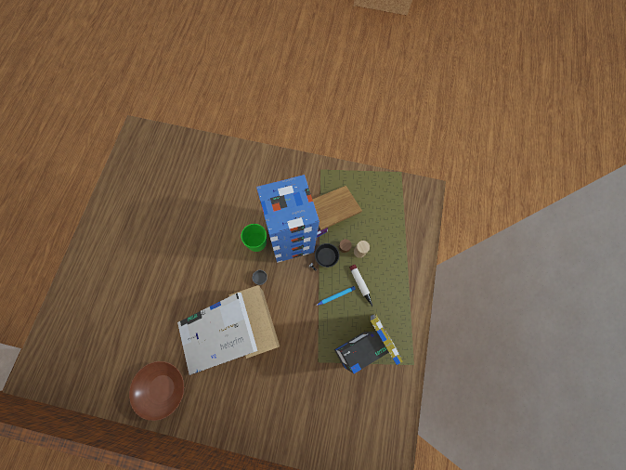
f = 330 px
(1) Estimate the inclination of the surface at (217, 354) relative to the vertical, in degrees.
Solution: Approximately 54°.
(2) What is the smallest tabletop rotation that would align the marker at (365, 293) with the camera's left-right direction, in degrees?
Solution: Approximately 65°.
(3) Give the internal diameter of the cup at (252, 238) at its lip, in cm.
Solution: Approximately 5.7 centimetres.
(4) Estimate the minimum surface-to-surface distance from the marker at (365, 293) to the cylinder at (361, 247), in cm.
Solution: Approximately 2.3 centimetres.
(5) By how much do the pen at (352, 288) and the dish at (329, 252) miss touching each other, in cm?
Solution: Approximately 6.6 centimetres.
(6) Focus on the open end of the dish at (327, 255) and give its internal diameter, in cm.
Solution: Approximately 5.8 centimetres.
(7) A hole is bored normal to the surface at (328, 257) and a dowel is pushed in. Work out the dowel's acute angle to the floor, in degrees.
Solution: Approximately 89°.
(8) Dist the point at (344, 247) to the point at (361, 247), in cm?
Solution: Approximately 4.9 centimetres.
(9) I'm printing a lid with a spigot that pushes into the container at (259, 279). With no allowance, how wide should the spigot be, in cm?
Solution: Approximately 3.5 centimetres.
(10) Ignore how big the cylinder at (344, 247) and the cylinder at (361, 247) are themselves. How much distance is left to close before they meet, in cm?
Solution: Approximately 1.0 centimetres.
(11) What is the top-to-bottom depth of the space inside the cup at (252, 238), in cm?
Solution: Approximately 5.5 centimetres.
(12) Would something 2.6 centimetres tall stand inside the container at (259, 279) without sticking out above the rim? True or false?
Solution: False.
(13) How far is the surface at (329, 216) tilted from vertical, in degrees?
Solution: Approximately 77°.
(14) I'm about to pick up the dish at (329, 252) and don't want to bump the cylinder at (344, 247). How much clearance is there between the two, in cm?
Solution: Approximately 0.8 centimetres.
